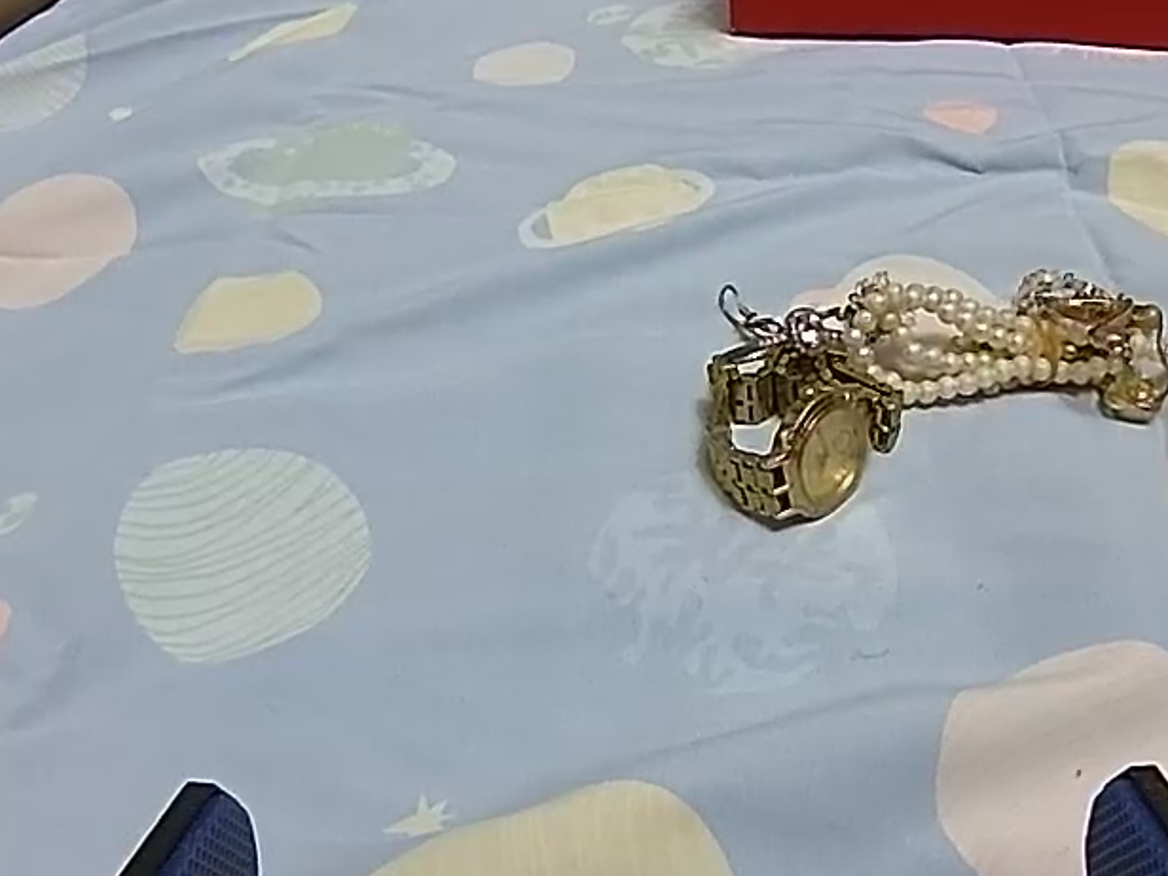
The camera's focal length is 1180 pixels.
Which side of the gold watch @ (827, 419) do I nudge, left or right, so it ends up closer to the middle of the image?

right

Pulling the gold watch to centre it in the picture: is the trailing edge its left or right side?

right

